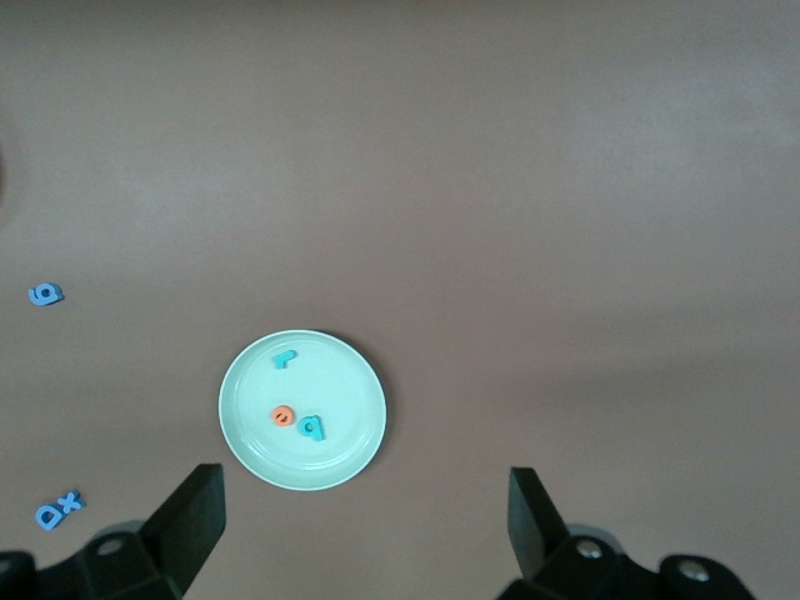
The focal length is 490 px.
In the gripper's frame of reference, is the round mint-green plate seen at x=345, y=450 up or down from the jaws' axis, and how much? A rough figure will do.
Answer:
170 millimetres down
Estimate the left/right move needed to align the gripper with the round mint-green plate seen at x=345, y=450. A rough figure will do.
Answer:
55 millimetres left
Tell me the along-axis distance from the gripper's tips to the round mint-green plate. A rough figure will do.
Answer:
409 millimetres
